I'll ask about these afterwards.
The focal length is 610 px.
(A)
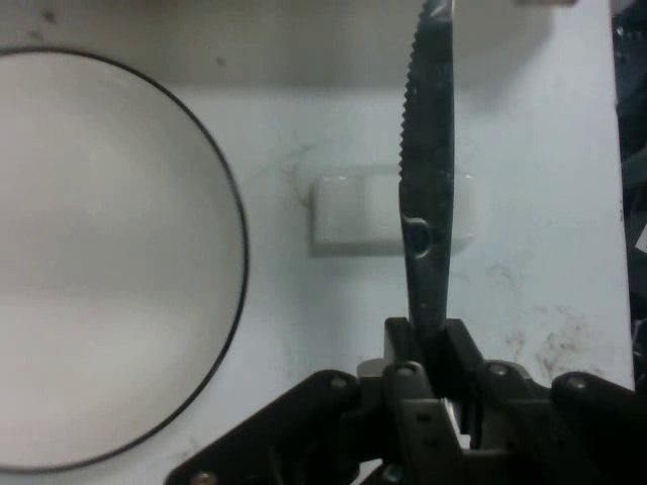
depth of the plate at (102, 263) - 0.274 m
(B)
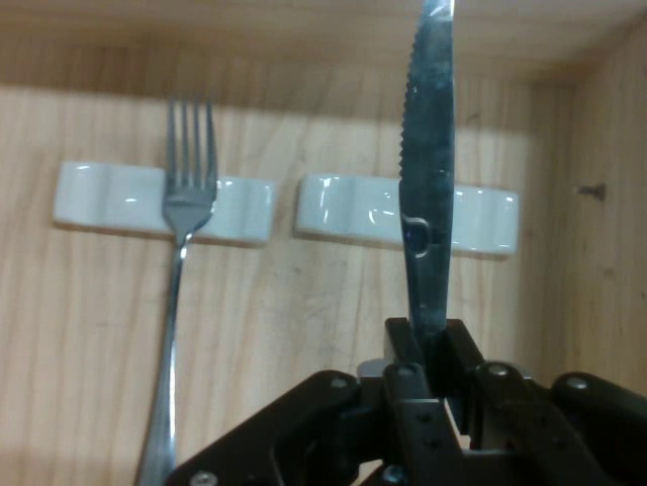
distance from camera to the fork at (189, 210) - 0.317 m
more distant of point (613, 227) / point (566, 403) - point (613, 227)
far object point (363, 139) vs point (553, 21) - point (363, 139)
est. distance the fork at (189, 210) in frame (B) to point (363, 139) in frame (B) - 0.100 m
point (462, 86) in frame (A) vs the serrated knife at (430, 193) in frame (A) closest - the serrated knife at (430, 193) in frame (A)
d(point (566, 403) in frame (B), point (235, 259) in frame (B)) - 0.220 m
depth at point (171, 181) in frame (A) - 0.274 m
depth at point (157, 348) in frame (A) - 0.269 m
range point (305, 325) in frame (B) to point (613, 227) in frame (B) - 0.154 m
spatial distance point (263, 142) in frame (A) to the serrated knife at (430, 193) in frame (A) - 0.131 m
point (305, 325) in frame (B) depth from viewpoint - 0.320 m
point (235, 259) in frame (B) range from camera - 0.325 m
